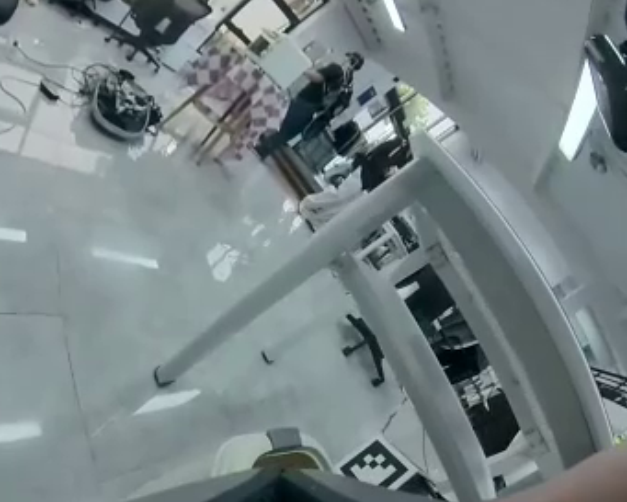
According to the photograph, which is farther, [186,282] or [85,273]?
[186,282]

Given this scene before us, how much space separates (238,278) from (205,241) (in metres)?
0.245

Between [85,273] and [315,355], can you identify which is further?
[315,355]

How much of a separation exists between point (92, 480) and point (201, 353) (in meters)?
0.371

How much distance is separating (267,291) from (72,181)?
933mm

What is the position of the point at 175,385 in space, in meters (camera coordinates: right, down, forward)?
(-0.386, 0.360, 0.647)

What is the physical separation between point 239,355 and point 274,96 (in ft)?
5.429

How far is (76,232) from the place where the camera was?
28.26 inches

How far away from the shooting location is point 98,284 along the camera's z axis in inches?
26.29

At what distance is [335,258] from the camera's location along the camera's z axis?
1.676 ft

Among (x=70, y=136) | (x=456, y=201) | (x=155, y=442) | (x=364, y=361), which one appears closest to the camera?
(x=456, y=201)

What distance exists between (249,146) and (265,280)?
200.9 centimetres

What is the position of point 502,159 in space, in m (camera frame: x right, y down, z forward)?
(2.725, -1.457, 3.822)

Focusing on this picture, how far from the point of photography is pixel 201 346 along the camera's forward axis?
568 mm

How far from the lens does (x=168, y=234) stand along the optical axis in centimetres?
111.7

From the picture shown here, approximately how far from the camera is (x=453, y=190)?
0.396m

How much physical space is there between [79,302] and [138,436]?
390 mm

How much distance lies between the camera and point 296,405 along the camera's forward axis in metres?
1.032

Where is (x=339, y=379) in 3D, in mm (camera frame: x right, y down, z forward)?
(168, 754, 1525)

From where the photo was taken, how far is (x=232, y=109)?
7.054 feet

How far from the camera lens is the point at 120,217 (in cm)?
93.5

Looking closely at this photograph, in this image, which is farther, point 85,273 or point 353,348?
point 353,348

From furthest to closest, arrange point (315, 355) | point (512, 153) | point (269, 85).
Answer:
1. point (512, 153)
2. point (269, 85)
3. point (315, 355)
